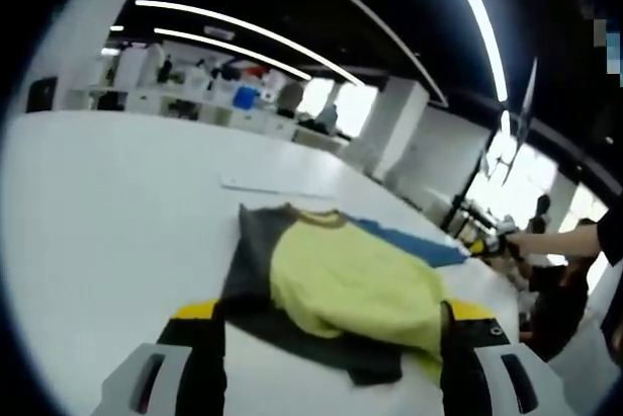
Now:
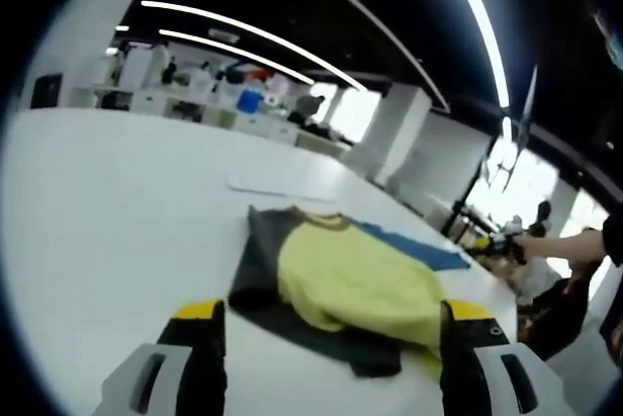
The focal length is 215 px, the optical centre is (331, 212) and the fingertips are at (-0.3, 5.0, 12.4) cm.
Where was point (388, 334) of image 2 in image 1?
[388, 340]
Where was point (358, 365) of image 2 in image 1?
[356, 373]
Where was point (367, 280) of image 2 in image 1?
[364, 280]
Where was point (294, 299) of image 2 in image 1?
[288, 304]
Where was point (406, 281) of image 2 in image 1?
[405, 280]
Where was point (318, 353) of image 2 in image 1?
[314, 362]
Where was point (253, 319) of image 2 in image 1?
[245, 327]
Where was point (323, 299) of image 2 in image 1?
[318, 303]
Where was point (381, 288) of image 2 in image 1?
[380, 289]
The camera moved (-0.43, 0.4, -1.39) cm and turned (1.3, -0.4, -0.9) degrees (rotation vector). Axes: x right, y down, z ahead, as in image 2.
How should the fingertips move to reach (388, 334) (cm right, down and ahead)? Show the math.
Match in image 1: (388, 340)
Lens distortion: too large to triangulate
Depth by eye ≈ 18.2 cm
Right of the camera ≈ 5.7 cm
Down from the camera ≈ 12.0 cm
From the fingertips = (right, down, depth) - fingertips = (5.7, 12.0, 18.2) - (-0.3, 5.0, 12.4) = (6.0, 7.0, 5.8) cm
Would closing now pinch that exact spot? no
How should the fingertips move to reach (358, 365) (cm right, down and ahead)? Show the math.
Match in image 1: (356, 373)
Lens distortion: too large to triangulate
Depth by eye ≈ 16.1 cm
Right of the camera ≈ 2.5 cm
Down from the camera ≈ 14.2 cm
From the fingertips = (right, down, depth) - fingertips = (2.5, 14.2, 16.1) - (-0.3, 5.0, 12.4) = (2.8, 9.2, 3.7) cm
Would closing now pinch that exact spot? no
